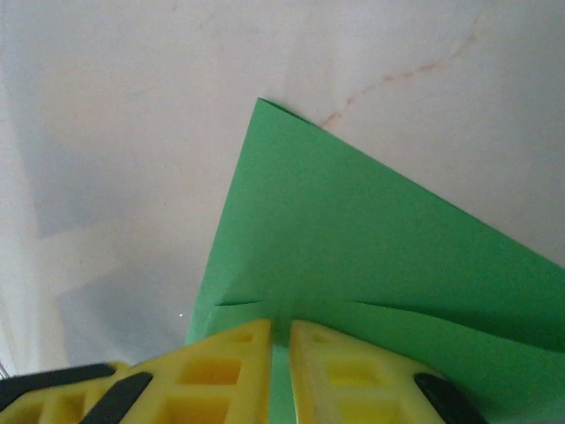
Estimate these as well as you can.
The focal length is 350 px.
Estimate the depth separation of point 233,197 relative to point 404,396.
A. 1.3 inches
B. 0.7 inches
C. 0.4 inches
D. 0.2 inches
A. 1.3 inches
the depth at point 418,334?
A. 4.7 inches
B. 2.7 inches
C. 8.0 inches
B. 2.7 inches
Calculate the distance from point 110,245 to point 373,298.
A. 10.1 inches
B. 4.7 inches
B. 4.7 inches
For this image, determine the depth of point 96,178.
A. 3.2 inches
B. 5.5 inches
B. 5.5 inches
